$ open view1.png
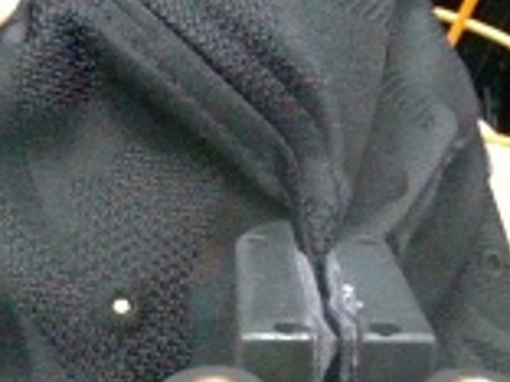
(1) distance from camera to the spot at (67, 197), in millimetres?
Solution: 112
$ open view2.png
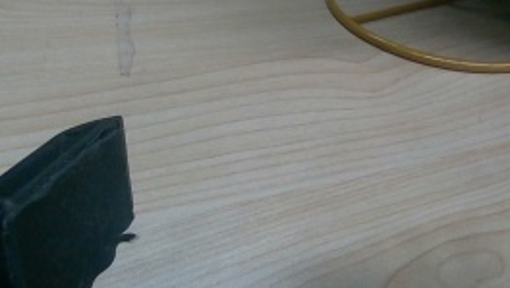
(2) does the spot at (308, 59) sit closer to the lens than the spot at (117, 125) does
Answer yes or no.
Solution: no
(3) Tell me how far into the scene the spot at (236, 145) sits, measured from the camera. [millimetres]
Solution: 180
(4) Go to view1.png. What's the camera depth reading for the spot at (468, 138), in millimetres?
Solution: 170
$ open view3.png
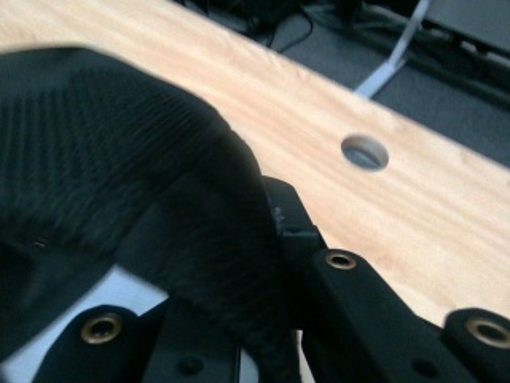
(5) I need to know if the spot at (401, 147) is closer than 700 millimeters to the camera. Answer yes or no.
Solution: yes
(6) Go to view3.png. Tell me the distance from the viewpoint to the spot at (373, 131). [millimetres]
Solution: 395
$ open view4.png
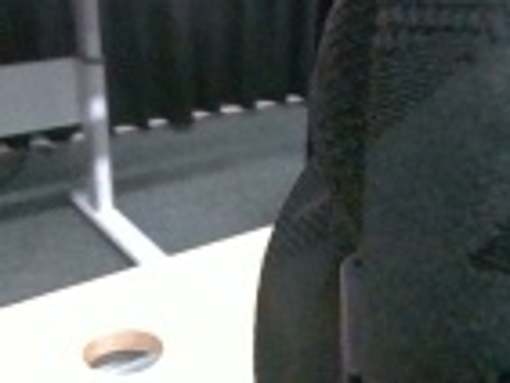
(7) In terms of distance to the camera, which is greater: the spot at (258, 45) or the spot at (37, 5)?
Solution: spot at (258, 45)
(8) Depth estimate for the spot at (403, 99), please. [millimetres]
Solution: 78
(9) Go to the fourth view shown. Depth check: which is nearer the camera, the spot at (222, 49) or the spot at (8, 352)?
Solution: spot at (8, 352)
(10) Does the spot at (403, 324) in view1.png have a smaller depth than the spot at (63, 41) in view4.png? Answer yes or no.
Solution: yes
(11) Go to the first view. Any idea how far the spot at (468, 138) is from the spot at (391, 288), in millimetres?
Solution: 89
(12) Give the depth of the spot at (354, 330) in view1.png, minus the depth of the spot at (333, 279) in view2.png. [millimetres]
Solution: -54
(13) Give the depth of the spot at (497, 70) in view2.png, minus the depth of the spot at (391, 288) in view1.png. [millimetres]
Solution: 119
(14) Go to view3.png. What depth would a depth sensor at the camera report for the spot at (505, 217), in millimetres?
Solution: 350
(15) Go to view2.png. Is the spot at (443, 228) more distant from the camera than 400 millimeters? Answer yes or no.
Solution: no
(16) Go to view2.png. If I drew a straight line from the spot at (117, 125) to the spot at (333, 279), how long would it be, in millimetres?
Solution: 85
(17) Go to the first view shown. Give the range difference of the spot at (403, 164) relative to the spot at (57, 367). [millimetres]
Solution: 48
